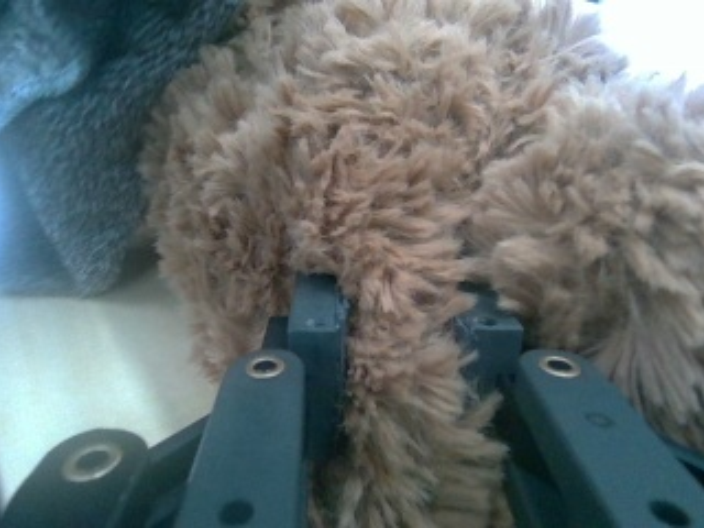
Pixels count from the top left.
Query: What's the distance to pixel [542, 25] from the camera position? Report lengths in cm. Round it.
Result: 10
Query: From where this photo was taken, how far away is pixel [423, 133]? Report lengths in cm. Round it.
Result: 9
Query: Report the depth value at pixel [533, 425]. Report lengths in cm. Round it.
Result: 7
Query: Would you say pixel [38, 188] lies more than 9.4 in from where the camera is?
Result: No.
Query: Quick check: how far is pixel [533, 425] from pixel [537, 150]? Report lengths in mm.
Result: 48
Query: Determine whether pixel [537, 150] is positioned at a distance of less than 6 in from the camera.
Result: Yes.
